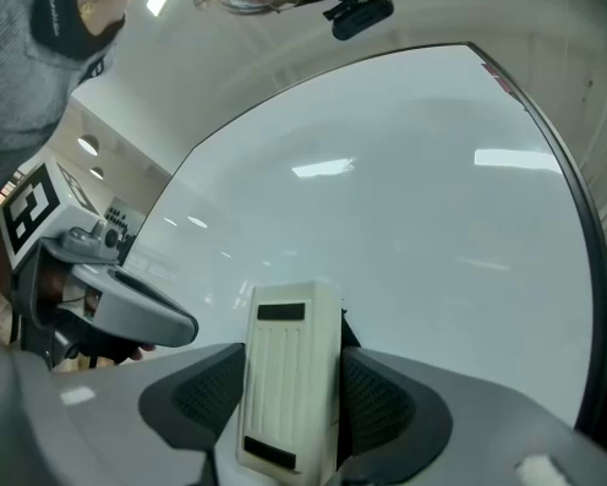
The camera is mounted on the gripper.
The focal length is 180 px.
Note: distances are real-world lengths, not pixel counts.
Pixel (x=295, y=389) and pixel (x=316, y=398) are 1 centimetre apart.
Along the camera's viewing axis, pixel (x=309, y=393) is 7 centimetres out.
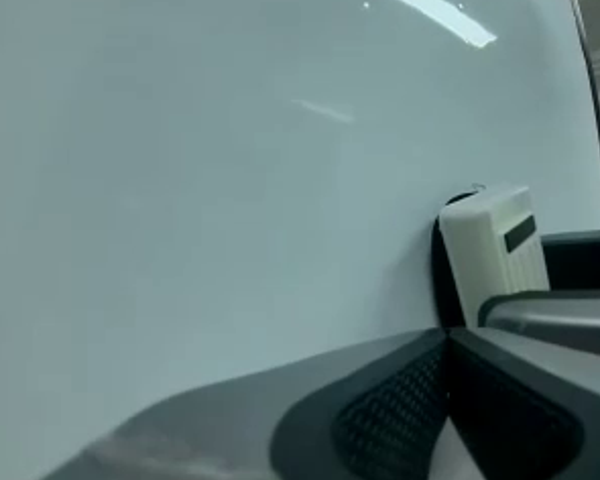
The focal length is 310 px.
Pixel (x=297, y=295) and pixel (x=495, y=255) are 9 centimetres apart.
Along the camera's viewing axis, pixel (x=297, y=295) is 13 centimetres out.
